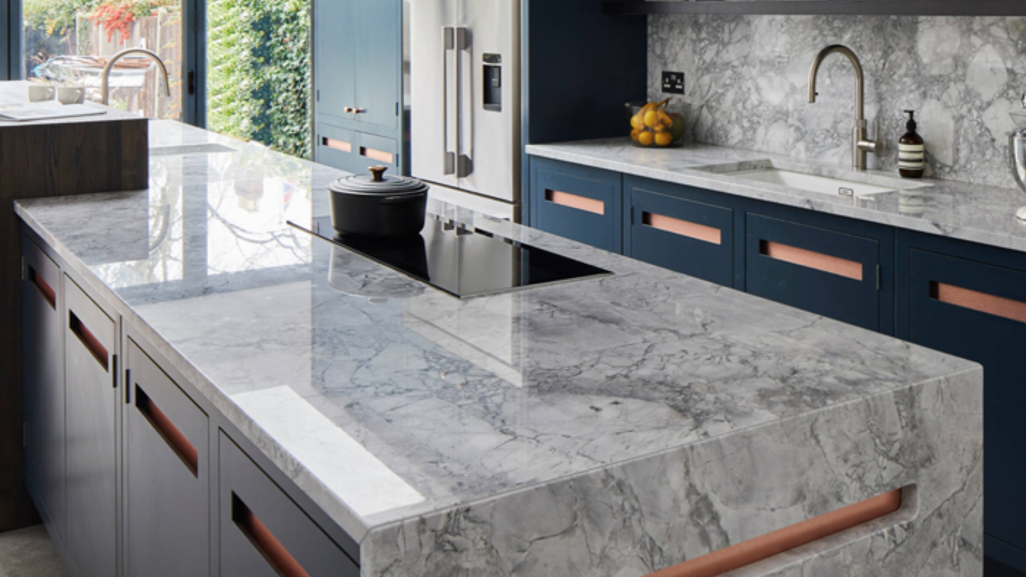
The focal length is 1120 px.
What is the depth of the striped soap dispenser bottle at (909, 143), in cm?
367.4
